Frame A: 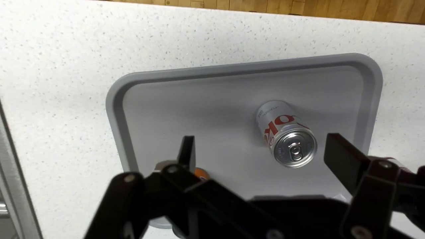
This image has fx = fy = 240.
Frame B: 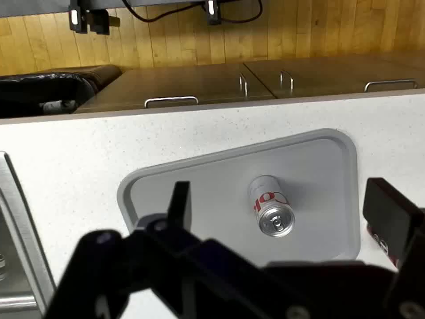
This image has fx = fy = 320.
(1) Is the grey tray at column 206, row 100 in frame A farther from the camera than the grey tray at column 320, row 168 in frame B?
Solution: No
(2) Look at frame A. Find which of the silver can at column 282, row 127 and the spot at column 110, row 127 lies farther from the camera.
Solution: The spot at column 110, row 127
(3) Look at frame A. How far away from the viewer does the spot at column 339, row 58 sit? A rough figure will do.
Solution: 34 centimetres
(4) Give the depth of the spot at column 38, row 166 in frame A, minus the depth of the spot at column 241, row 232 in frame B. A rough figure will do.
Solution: -20 centimetres
